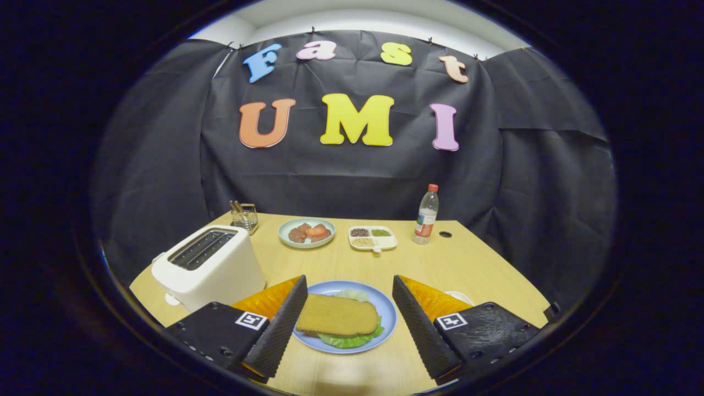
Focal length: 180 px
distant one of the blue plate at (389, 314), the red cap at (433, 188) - the red cap
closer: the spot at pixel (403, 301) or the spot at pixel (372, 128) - the spot at pixel (403, 301)
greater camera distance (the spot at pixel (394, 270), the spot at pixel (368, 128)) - the spot at pixel (368, 128)
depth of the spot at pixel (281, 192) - 32.9 inches
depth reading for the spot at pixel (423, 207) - 21.9 inches
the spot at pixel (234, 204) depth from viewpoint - 19.2 inches
